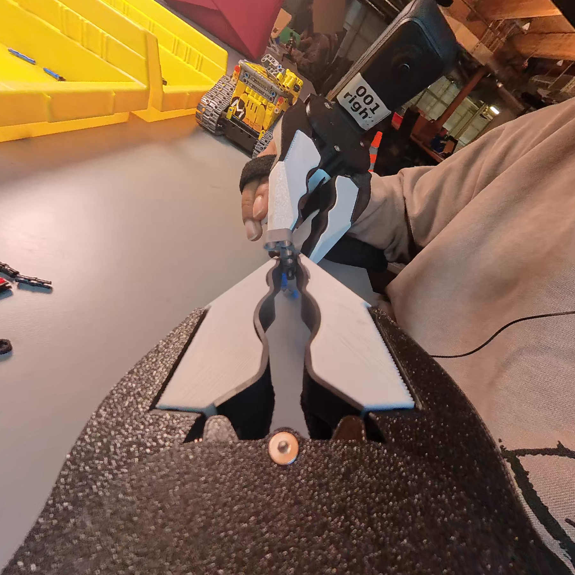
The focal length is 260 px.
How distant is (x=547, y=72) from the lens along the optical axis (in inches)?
172.01

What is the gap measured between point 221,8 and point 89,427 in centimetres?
105.5

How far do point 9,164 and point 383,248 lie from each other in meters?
0.438

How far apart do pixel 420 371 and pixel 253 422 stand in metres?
0.134

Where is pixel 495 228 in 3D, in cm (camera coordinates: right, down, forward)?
(21.1, -5.9, 25.4)

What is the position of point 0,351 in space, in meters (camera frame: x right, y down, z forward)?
(-0.147, 0.033, 0.135)

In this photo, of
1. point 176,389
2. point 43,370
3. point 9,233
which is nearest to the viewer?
point 176,389

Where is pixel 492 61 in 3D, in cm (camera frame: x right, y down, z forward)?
(390.4, -427.6, 477.4)

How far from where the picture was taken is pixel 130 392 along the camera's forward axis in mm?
68

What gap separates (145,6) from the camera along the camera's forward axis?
437mm

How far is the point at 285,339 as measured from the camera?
0.233m

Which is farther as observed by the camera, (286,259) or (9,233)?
(9,233)

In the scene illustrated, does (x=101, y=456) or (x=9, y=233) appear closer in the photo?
(x=101, y=456)

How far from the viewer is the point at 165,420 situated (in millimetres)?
62

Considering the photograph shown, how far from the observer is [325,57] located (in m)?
3.232

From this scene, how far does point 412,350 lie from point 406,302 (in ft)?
0.838

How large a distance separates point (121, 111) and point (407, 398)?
0.397 metres

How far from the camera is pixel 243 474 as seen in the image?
0.049 m

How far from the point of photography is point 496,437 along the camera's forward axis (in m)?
0.180

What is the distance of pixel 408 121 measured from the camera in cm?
299.9

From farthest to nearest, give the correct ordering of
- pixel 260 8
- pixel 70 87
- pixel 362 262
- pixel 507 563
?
pixel 260 8 → pixel 362 262 → pixel 70 87 → pixel 507 563

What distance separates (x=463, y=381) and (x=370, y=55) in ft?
0.859

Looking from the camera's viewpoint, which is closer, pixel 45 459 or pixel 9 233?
pixel 45 459
